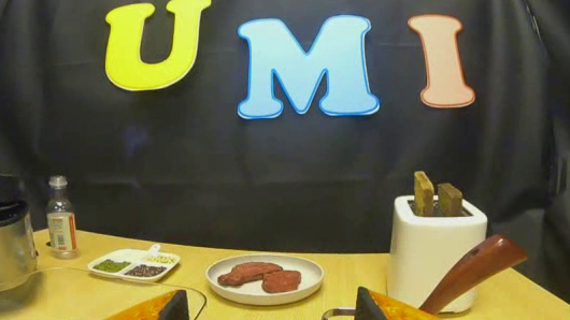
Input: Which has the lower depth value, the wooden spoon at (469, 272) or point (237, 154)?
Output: the wooden spoon at (469, 272)
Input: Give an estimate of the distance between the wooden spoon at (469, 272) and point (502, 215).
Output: 78.1 centimeters
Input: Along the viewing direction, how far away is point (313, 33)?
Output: 84.0 centimeters
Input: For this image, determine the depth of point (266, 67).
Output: 83.7 centimeters
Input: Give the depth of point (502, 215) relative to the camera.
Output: 80.4 centimeters
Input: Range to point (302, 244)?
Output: 83.0 centimeters
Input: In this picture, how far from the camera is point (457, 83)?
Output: 82.0 centimeters
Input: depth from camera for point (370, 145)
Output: 82.8 centimeters
